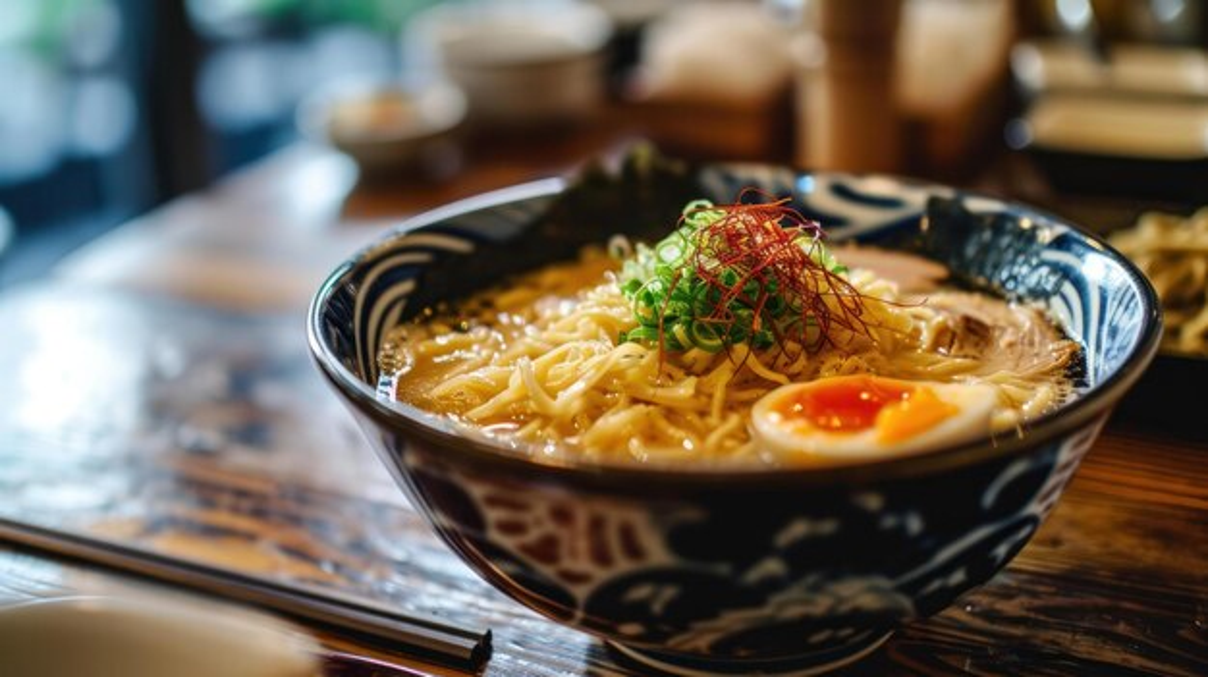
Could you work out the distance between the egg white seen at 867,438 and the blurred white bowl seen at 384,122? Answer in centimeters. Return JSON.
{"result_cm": 60.5}
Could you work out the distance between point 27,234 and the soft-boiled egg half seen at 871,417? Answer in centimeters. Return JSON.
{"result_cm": 107.5}
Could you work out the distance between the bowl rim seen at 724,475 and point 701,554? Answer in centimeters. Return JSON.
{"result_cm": 2.2}
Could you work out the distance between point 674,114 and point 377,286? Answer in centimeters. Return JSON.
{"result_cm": 47.1}
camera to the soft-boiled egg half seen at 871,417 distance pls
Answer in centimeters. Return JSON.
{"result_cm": 39.6}
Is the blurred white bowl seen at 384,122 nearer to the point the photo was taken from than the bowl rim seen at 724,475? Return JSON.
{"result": false}
